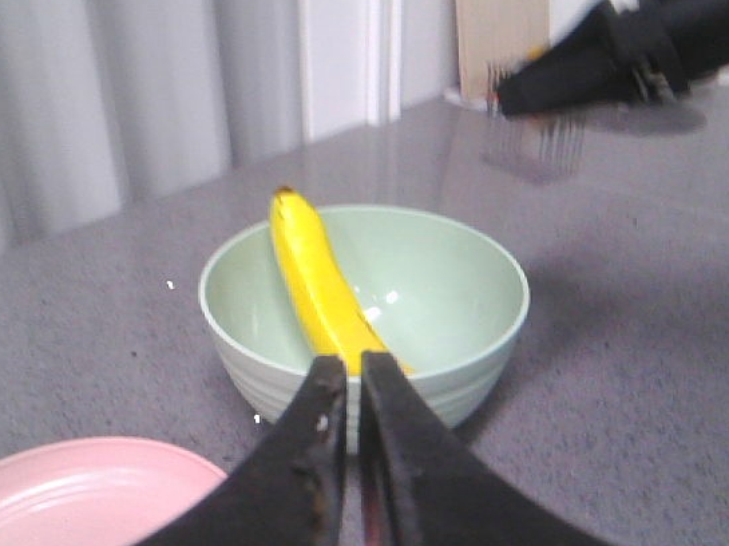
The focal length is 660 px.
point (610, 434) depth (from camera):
43 centimetres
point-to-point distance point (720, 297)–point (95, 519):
50 centimetres
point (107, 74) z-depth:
66 centimetres
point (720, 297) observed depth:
57 centimetres
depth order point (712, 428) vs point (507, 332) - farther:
point (712, 428)
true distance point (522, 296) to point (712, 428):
16 centimetres
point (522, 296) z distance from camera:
38 centimetres
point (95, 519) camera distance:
36 centimetres
